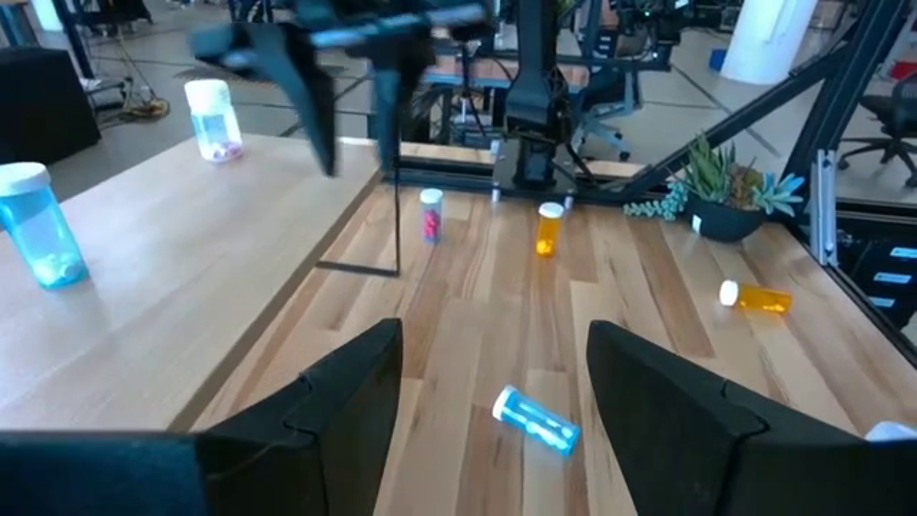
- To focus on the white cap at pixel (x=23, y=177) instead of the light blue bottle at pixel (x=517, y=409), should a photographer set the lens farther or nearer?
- nearer
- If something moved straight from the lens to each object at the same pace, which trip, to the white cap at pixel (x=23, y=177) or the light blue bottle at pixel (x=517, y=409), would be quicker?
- the white cap
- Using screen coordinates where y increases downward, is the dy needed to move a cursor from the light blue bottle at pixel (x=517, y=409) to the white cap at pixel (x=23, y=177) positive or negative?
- negative
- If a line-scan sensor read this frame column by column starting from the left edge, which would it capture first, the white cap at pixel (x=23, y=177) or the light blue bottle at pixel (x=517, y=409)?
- the white cap
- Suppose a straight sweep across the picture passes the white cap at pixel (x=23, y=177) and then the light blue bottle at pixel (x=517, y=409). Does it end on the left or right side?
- right
